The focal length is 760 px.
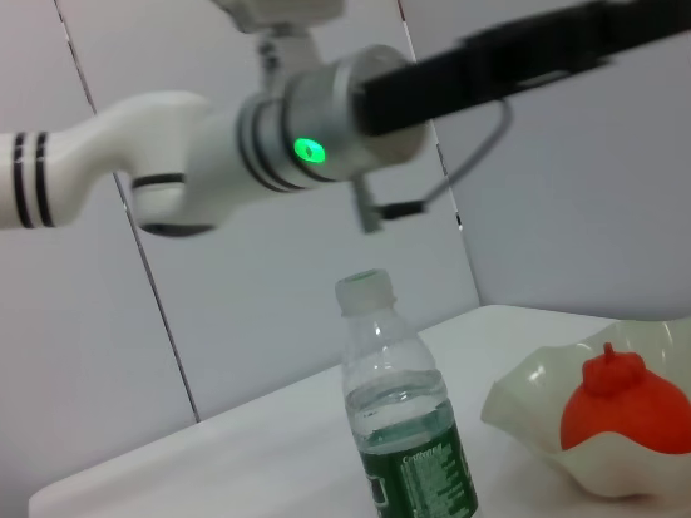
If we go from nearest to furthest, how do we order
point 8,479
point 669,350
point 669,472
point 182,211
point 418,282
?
point 669,472 → point 182,211 → point 669,350 → point 8,479 → point 418,282

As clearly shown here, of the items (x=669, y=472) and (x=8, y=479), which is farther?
(x=8, y=479)

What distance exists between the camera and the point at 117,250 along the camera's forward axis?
83.5cm

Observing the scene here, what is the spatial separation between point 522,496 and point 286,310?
46.2 centimetres

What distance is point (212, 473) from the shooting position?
70.6cm

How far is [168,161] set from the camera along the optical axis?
471 millimetres

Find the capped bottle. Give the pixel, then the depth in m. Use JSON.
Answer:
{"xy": [405, 450], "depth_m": 0.418}

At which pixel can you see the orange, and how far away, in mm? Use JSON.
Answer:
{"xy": [628, 413], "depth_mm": 455}

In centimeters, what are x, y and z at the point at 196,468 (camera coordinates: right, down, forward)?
(-14.1, 19.9, 73.3)

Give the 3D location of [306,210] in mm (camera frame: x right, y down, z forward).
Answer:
(-47, -59, 918)

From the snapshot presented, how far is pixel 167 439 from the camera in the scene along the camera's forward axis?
84.5 cm

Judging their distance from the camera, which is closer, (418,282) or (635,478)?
(635,478)

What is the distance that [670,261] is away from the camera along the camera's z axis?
729 mm

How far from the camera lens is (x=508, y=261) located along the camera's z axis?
95.0 centimetres

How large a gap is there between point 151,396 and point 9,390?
0.142m

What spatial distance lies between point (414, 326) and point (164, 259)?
1.082 feet

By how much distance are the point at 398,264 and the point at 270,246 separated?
173mm

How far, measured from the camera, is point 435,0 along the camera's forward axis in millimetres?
910

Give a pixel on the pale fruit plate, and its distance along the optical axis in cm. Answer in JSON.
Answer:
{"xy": [528, 400], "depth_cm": 54.8}

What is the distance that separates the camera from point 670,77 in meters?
0.664
